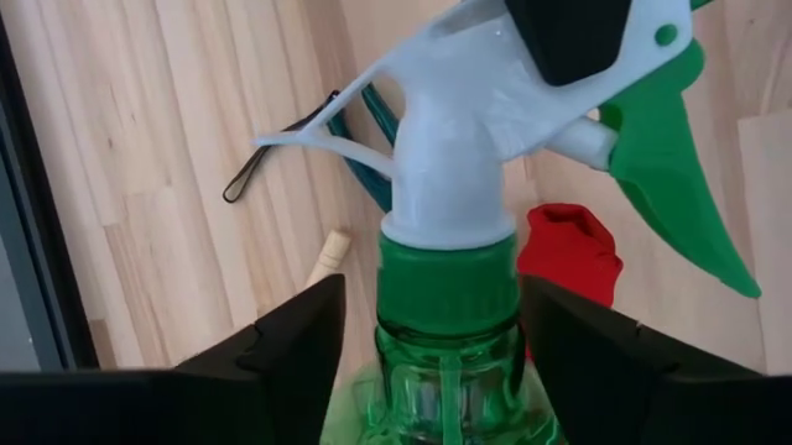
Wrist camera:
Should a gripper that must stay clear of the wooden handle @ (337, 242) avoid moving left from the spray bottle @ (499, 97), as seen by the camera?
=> Yes
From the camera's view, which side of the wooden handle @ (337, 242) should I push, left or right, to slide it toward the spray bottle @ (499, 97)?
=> Left
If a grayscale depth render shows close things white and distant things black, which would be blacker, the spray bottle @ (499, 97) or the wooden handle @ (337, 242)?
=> The wooden handle
